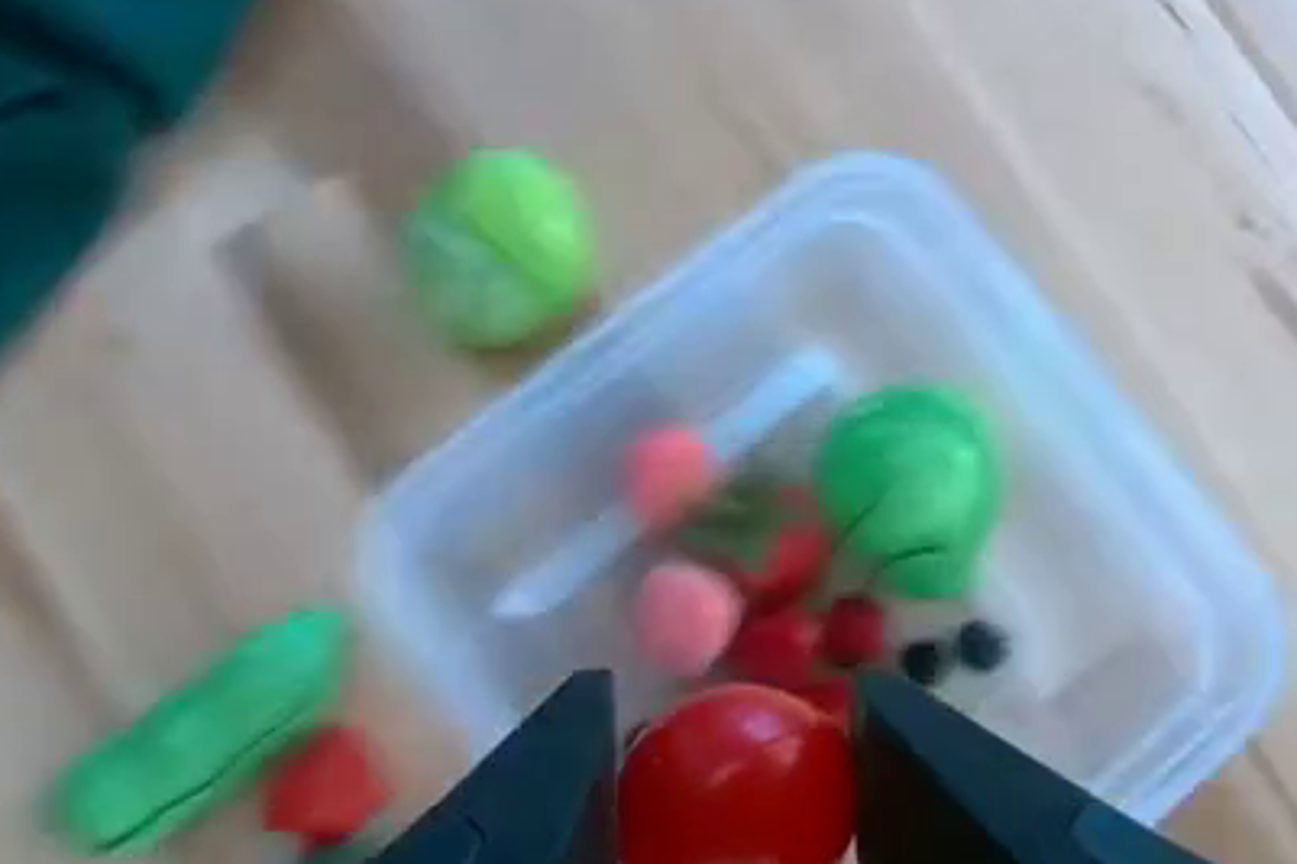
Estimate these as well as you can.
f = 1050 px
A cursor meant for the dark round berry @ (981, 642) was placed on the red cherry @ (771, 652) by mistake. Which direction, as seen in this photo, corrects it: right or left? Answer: Right.
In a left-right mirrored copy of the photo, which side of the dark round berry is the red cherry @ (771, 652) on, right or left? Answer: Right.
